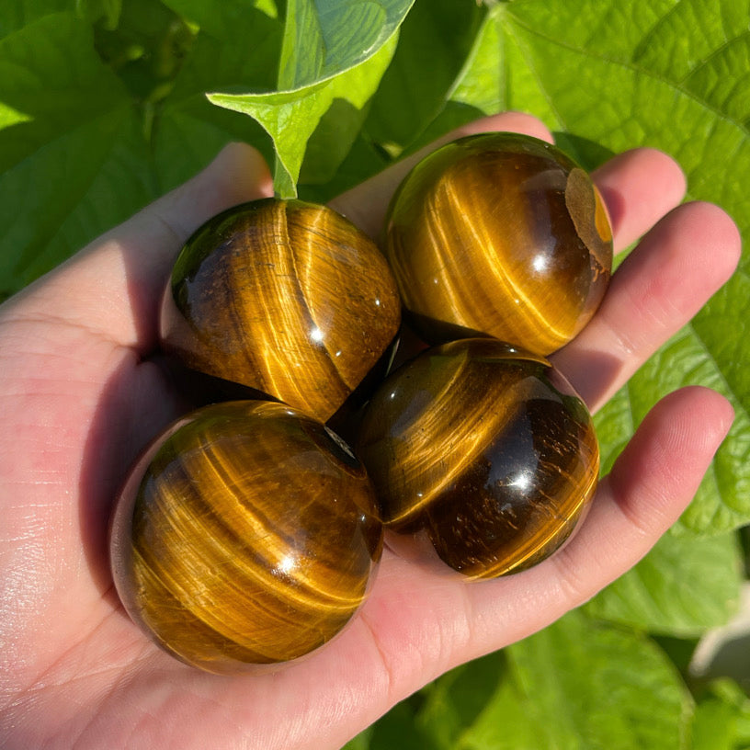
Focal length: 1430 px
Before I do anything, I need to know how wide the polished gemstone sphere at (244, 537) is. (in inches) 1.8 inches
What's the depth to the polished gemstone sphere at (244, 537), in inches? 9.3 inches
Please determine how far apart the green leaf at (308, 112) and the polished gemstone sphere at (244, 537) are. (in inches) 3.1 inches
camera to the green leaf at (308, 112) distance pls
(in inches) 10.2 inches
